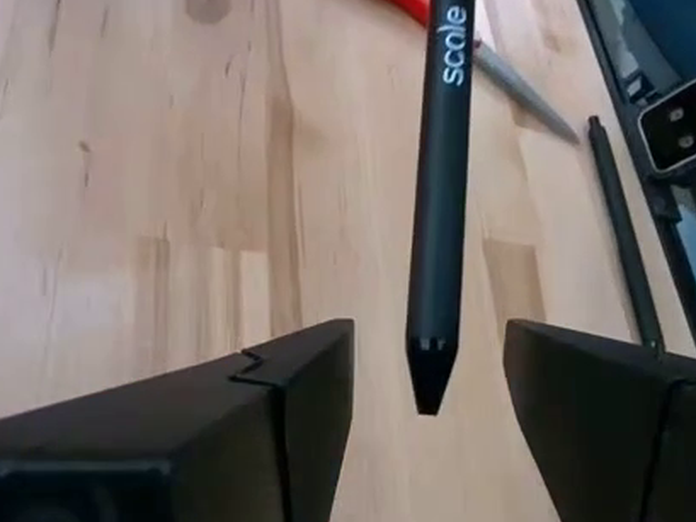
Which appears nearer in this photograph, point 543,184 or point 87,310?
point 87,310

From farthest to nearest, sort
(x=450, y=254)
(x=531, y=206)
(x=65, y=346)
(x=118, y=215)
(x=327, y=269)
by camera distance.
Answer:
1. (x=531, y=206)
2. (x=327, y=269)
3. (x=118, y=215)
4. (x=65, y=346)
5. (x=450, y=254)

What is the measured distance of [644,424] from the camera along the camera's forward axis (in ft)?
0.219

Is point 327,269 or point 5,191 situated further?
point 327,269

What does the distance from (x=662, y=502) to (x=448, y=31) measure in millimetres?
98

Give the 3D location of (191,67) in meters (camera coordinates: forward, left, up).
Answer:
(0.204, 0.057, 0.071)

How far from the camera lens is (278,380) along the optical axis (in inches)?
2.63

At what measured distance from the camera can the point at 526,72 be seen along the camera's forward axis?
1.001 ft

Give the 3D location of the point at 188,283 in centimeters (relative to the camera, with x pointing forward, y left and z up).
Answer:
(17.2, 4.8, -0.7)

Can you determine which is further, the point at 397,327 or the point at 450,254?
the point at 397,327

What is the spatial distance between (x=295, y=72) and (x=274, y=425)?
18.9cm

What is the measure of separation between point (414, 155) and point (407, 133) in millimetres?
11

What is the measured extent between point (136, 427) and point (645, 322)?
0.265 meters

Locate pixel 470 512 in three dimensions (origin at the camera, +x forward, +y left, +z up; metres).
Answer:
(0.184, -0.041, -0.085)

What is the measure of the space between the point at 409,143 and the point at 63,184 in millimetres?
135

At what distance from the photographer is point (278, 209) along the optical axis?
0.197 meters

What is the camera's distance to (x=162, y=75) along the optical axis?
0.197 metres

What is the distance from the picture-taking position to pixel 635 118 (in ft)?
1.040

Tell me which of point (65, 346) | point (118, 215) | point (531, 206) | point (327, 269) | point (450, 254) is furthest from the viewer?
point (531, 206)

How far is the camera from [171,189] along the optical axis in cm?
18.2

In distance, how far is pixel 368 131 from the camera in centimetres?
23.2

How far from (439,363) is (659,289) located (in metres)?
0.236

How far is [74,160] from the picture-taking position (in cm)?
17.1
